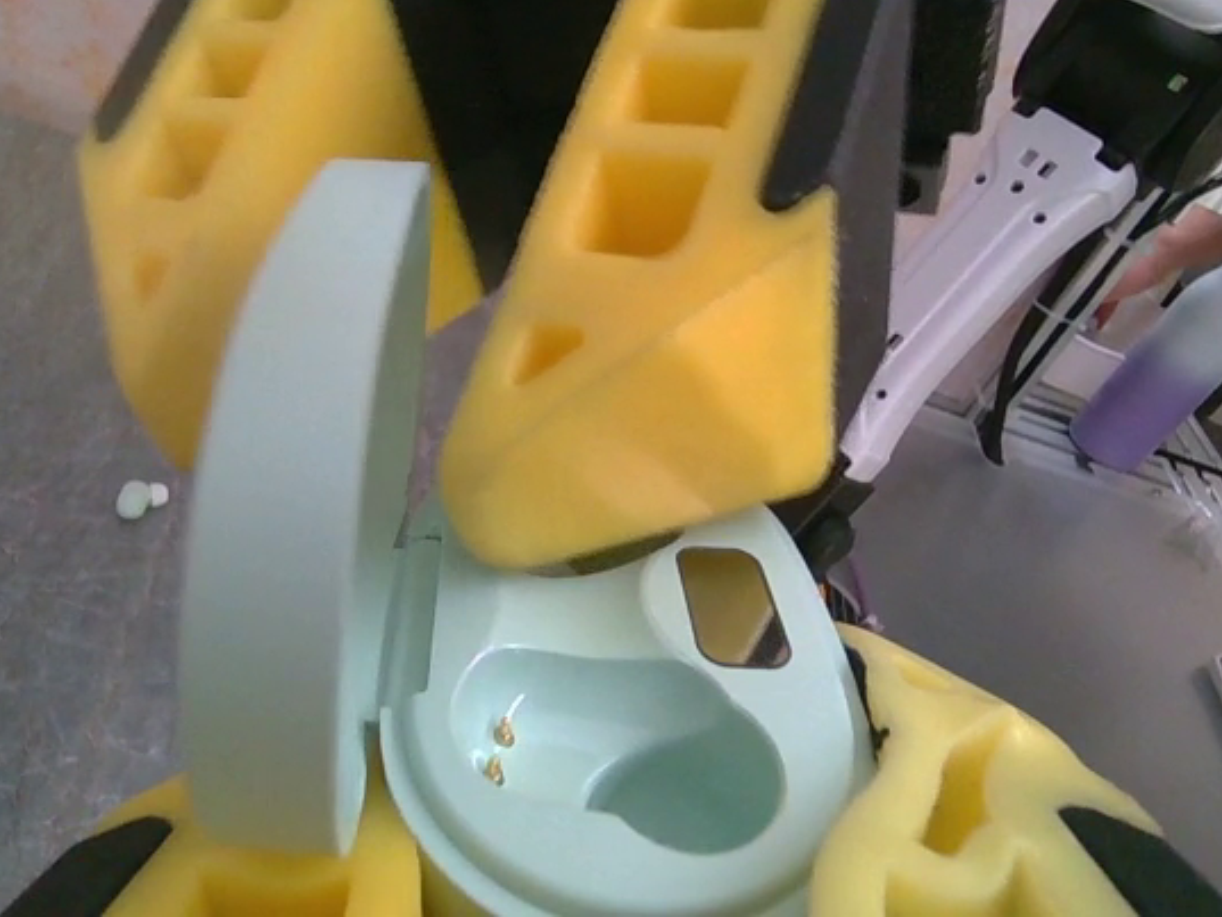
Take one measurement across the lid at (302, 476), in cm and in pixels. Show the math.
Actual span ~ 4.9 cm
Edge pixels: (249, 846), (348, 163)
Apparent span = sqrt((348 - 249)**2 + (846 - 163)**2) = 690 px
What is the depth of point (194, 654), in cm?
5.3
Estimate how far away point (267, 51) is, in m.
0.099
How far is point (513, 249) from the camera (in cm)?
15.0
